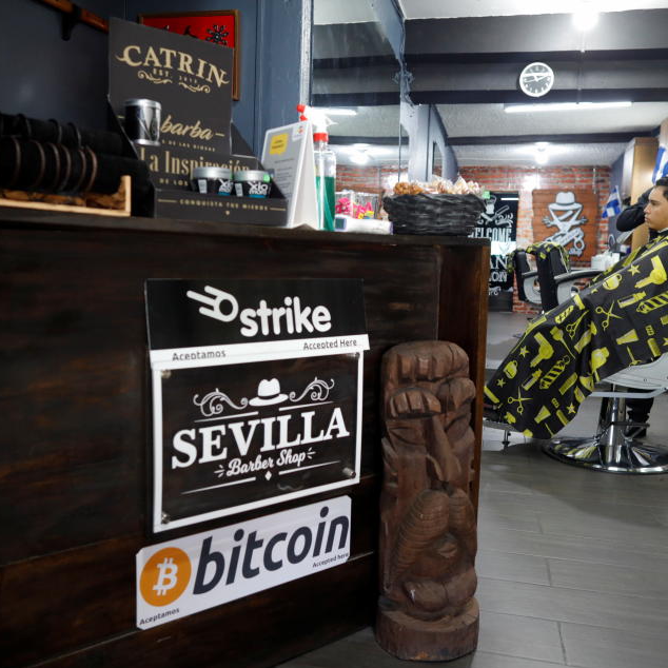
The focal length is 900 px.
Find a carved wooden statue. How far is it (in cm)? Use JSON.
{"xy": [427, 506], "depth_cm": 222.8}
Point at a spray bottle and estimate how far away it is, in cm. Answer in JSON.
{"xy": [321, 164], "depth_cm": 230.1}
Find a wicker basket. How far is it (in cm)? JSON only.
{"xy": [434, 213], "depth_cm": 233.2}
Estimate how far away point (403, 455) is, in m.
2.249
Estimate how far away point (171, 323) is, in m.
1.920
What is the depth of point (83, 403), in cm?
183.6
